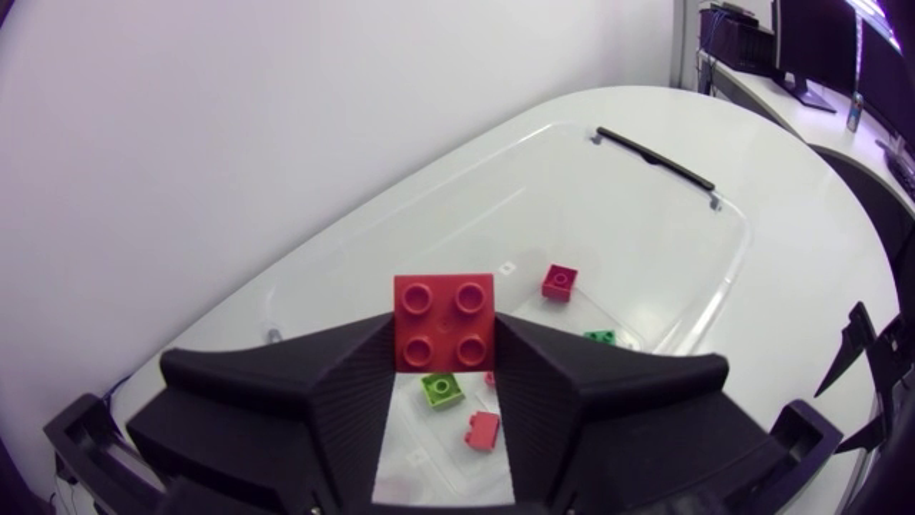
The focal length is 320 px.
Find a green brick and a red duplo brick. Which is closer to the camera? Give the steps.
Green brick: pixel (439, 384), depth ≈ 27.4 cm
Red duplo brick: pixel (443, 302), depth ≈ 9.5 cm
Compare the depths: 9.5 < 27.4
Closer to the camera: red duplo brick
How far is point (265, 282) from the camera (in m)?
0.451
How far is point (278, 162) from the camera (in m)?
0.420
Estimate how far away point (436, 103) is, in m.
0.535
